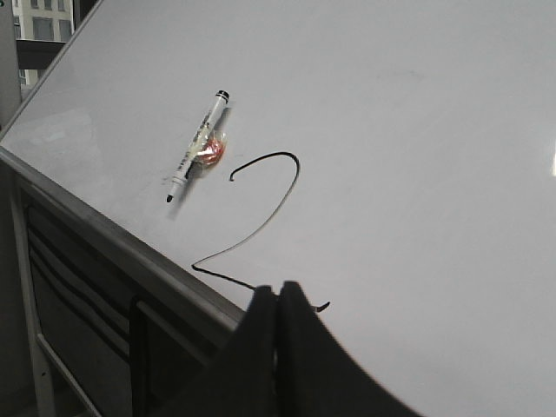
Query: Depth estimate for the spot at pixel <399, 130>, please.
A: 30.7 inches B: 14.2 inches C: 3.0 inches D: 6.6 inches
Result: B
Query: What is the depth value of the spot at pixel <512, 175>?
A: 11.9 inches B: 23.3 inches
Result: A
Query: If you measured straight from the spot at pixel <333, 113> to the spot at pixel <400, 114> with a ruler, what would you get?
A: 4.9 inches B: 2.6 inches
Result: B
Query: Please determine how far apart the spot at pixel <44, 238> and the spot at pixel <399, 130> are.
A: 25.9 inches B: 49.6 inches
Result: A
Query: More than 30 inches between the camera and the spot at pixel <400, 114>?
A: No B: Yes
Result: A
Query: I need to know: is the spot at pixel <446, 263> over 6 inches from the camera?
A: No B: Yes
Result: B
Query: Please report the distance between the lens and the spot at pixel <44, 238>.
A: 29.6 inches B: 44.1 inches
Result: A
